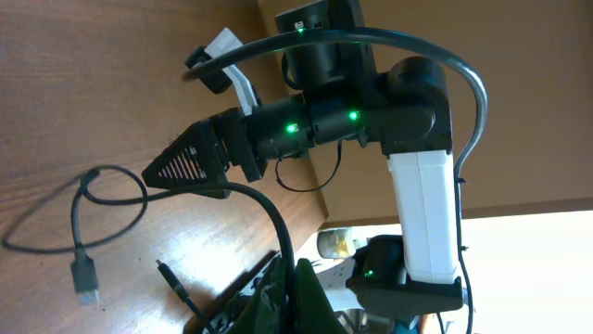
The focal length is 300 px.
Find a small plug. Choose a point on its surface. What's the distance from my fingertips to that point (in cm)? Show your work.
Where the fingertips would meet: at (294, 274), depth ~ 9.5 cm
Small plug: at (87, 298), depth ~ 43.9 cm
Ahead = object depth - fingertip depth = 43.9 - 9.5 = 34.4 cm
Right of the fingertips ~ -30.8 cm
Down from the fingertips ~ 15.9 cm
Distance = sqrt(ahead**2 + right**2 + down**2) = sqrt(34.4**2 + (-30.8)**2 + 15.9**2) = 48.8 cm
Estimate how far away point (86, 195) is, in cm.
46.8
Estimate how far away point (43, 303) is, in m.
0.398
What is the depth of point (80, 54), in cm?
50.2
